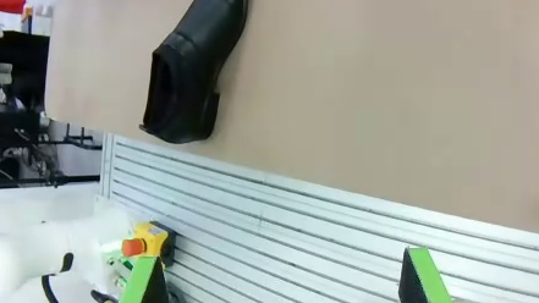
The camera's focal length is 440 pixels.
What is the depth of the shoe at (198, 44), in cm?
58.2
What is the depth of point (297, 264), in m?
0.702
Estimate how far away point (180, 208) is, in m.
0.880
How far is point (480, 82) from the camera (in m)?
0.402
